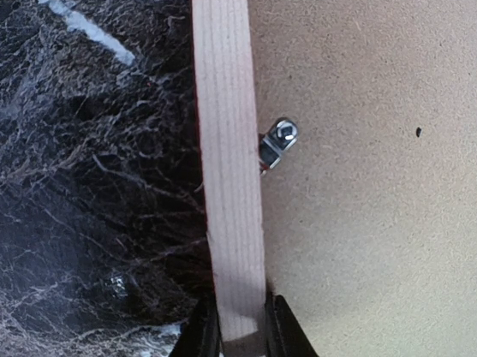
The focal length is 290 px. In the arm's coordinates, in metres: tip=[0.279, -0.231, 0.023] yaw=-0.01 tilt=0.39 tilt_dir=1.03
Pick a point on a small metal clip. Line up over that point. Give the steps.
Small metal clip: pixel (282, 134)
Spot straight below the gripper: (242, 308)
Offset right in the image ≈ 0.014 m
Offset up in the image ≈ 0.059 m
Image right, in the arm's axes = (cos(yaw), sin(yaw)) = (cos(-0.01), sin(-0.01)) = (1.000, -0.010)
Image up, in the arm's axes = (-sin(yaw), cos(yaw)) = (0.010, 1.000)
Move = offset right × image right + offset up × image up = 0.014 × (1.000, -0.010) + 0.059 × (0.010, 1.000) = (0.015, 0.059) m
Target = tip + move = (0.279, -0.231) + (0.015, 0.059) = (0.294, -0.172) m
Distance to move = √(0.015² + 0.059²) = 0.061 m
Already lined up (within 0.02 m)? 0.061 ≥ 0.02, so no
